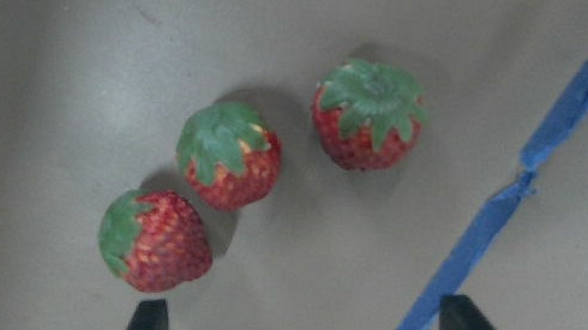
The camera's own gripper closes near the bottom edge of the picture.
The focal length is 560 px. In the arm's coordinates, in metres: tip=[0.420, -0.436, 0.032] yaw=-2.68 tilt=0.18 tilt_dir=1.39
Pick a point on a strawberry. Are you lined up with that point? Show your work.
Strawberry: pixel (153, 240)
Going straight down, the gripper lands at: (306, 261)
Error right in the image ≈ -0.045 m
Error up in the image ≈ 0.020 m
Image right, in the arm's axes = (cos(yaw), sin(yaw)) = (cos(-2.68), sin(-2.68)) = (-0.895, -0.445)
Image up, in the arm's axes = (-sin(yaw), cos(yaw)) = (0.445, -0.895)
Move = error right × image right + error up × image up = -0.045 × (-0.895, -0.445) + 0.020 × (0.445, -0.895) = (0.049, 0.002) m
New position = tip + move = (0.420, -0.436) + (0.049, 0.002) = (0.469, -0.434) m
Distance to move = √(0.049² + 0.002²) = 0.049 m
Lined up (within 0.02 m)? 0.049 ≥ 0.02, so no
